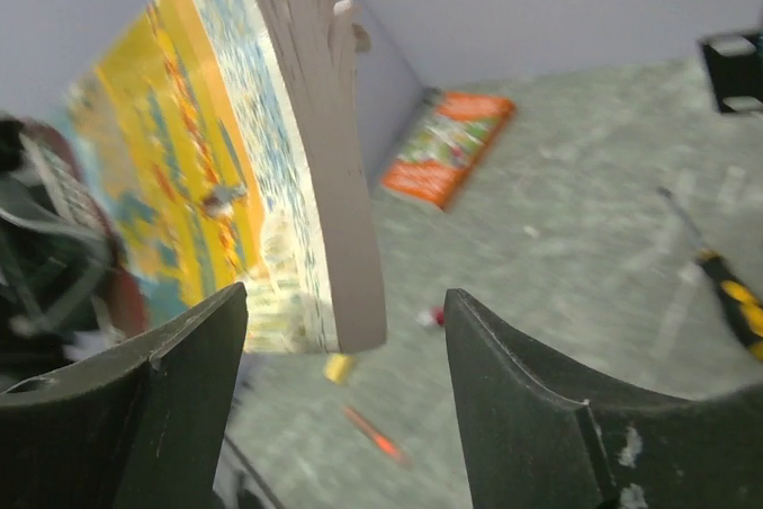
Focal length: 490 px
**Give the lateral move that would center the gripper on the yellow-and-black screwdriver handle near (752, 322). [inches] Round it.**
12 inches right.

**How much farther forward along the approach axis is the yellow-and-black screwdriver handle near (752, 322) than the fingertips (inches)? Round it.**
4 inches.

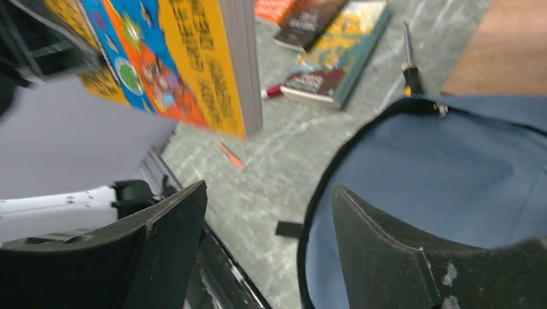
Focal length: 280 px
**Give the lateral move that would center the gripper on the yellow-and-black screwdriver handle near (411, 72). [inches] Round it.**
8 inches right.

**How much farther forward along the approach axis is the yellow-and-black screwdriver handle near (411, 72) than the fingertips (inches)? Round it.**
10 inches.

